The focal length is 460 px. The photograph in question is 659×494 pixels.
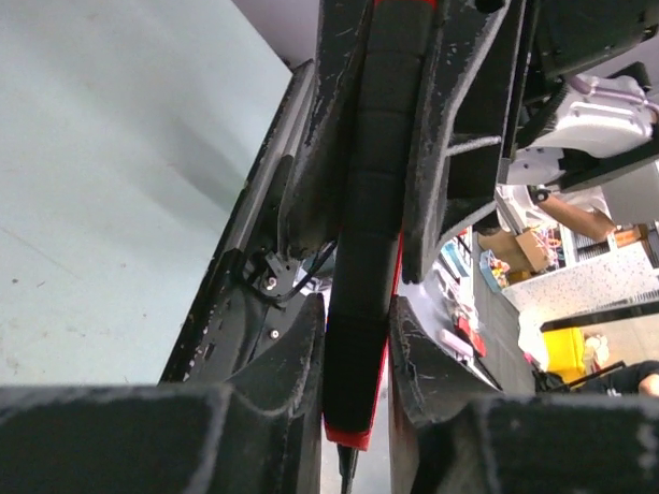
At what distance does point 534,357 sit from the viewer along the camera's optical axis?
4.03 m

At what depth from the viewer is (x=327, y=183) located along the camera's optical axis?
0.11 m

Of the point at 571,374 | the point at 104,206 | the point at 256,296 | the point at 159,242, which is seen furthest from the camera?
the point at 571,374

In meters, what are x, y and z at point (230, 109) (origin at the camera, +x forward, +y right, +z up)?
(0.559, -0.116, 0.164)

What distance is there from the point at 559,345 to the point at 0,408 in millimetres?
4651

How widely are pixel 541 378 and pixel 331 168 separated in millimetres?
4510

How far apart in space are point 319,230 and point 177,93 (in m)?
0.44

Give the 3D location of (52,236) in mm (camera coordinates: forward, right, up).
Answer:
(361, -206, 8)

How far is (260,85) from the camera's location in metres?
0.62

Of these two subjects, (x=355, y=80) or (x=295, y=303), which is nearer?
(x=355, y=80)

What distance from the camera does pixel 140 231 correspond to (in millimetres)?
420

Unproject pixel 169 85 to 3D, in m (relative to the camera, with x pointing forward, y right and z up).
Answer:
(0.493, -0.165, 0.168)

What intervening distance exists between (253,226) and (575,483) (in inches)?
19.93

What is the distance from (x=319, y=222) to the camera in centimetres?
11.5

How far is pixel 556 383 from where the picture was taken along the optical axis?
3908 millimetres

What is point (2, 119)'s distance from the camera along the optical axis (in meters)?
0.36

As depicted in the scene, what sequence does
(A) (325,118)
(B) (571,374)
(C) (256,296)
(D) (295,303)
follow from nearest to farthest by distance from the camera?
(A) (325,118), (C) (256,296), (D) (295,303), (B) (571,374)

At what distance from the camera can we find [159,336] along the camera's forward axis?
1.334 feet

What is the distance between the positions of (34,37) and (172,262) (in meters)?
0.21

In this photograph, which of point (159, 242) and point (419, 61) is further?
point (159, 242)

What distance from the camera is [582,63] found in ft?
0.73

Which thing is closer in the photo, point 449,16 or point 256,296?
point 449,16

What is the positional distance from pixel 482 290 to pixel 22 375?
3.52m
